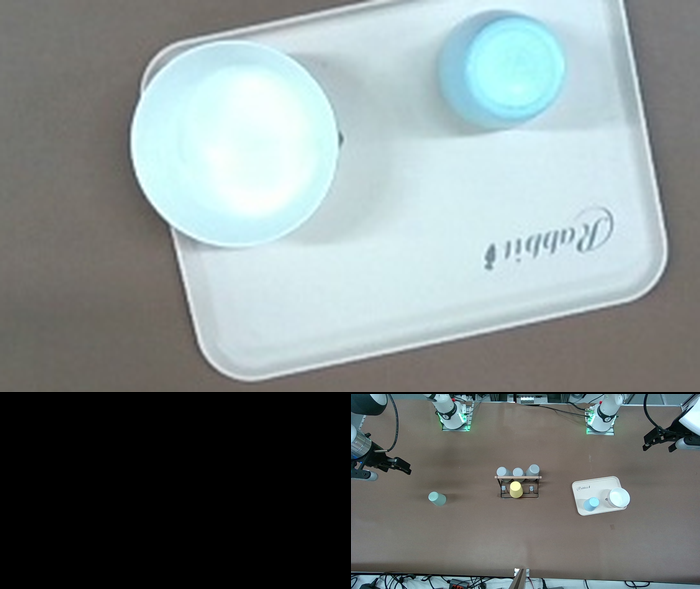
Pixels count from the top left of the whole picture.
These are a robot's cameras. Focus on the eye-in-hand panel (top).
The blue cup seen at x=501, y=70 is roughly 7.5 cm across.
Edge to edge, the white bowl seen at x=231, y=141 spans 11.9 cm.
The distance separating the blue cup seen at x=501, y=70 and the cream tray seen at x=447, y=270 is roughly 15.7 cm.
